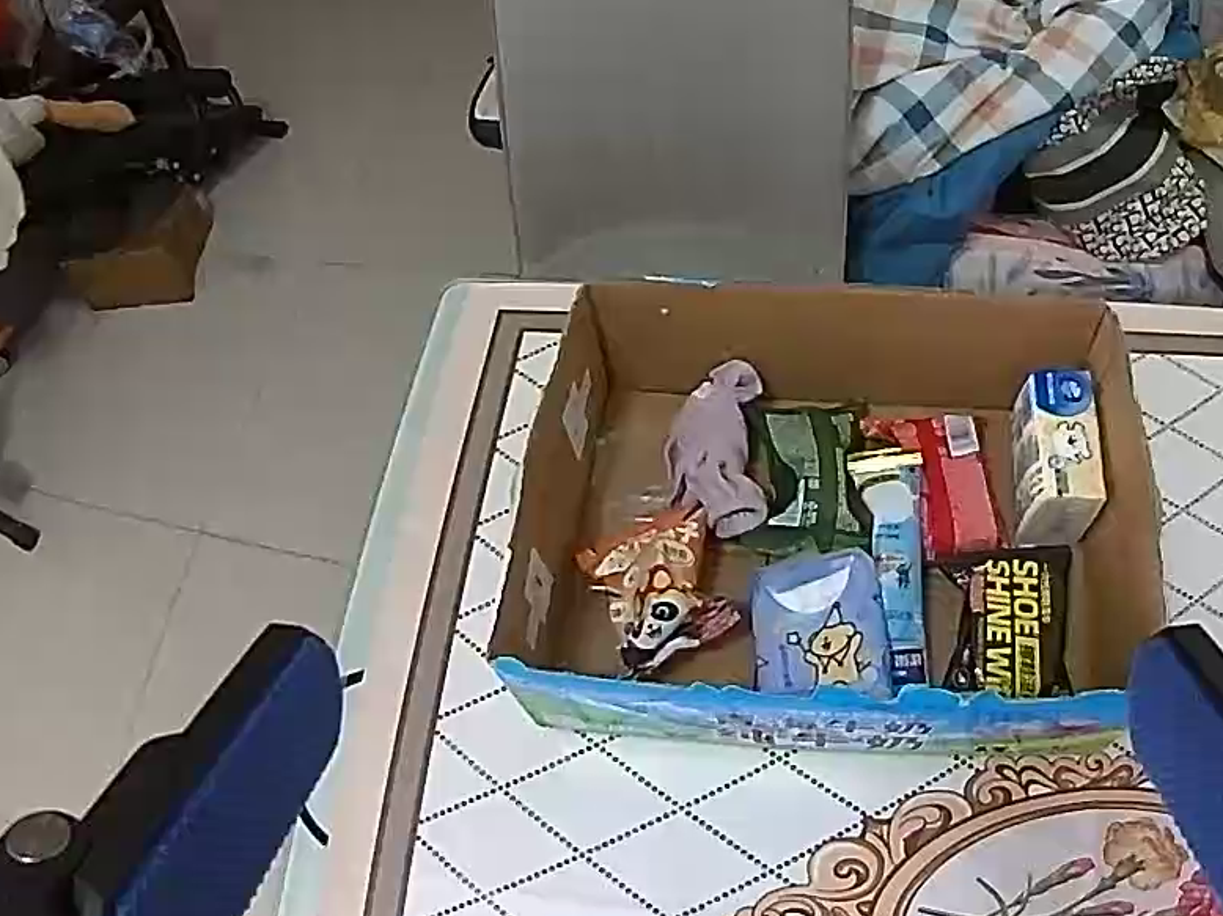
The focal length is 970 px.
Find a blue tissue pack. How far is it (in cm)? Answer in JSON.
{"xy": [821, 646], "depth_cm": 50.5}
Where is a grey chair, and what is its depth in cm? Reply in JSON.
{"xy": [668, 80], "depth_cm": 99.0}
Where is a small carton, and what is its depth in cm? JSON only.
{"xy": [1061, 434], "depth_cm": 53.9}
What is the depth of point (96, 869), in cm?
6.2
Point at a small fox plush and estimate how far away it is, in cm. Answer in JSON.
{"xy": [653, 594], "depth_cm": 50.4}
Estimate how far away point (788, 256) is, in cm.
108.9
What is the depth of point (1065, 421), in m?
0.55
